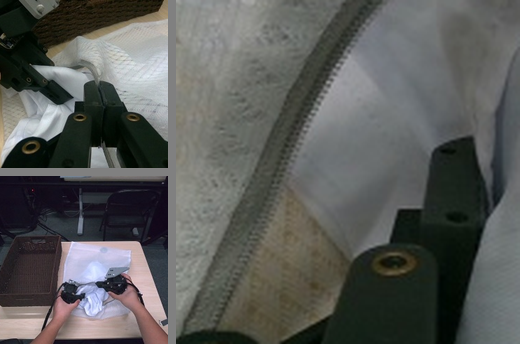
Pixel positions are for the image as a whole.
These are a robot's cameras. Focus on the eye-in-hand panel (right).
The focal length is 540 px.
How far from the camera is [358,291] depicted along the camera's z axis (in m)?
0.07

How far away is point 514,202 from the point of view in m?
0.07

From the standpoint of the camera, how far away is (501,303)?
0.211 feet

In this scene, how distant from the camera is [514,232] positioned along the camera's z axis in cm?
6.8

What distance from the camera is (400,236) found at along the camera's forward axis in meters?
0.09

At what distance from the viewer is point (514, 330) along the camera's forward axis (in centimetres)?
6.2

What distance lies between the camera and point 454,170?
9.5cm

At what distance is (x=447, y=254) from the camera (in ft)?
0.26

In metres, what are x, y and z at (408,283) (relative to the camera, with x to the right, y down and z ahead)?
(0.008, 0.015, 0.070)

